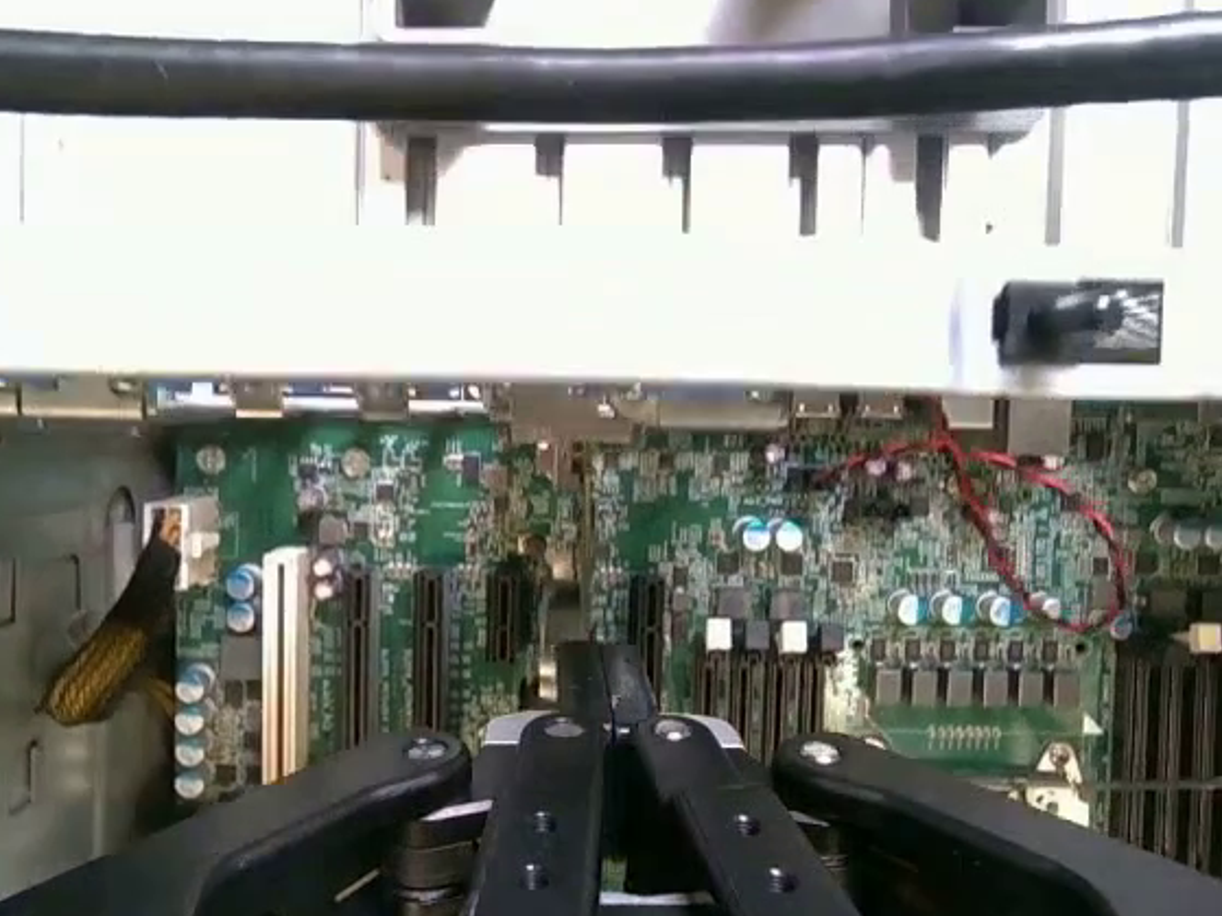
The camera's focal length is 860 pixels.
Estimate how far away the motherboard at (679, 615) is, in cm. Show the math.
Real size: about 29.7 cm
Opposite edges: (180, 615), (1218, 615)
Size in the image = 1218 - 180 = 1038 px
Depth = focal length * real size / size in the image = 860 * 29.7 / 1038 = 24.6 cm
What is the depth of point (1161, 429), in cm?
24.8
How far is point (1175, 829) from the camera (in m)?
0.251
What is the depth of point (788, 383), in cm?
9.6
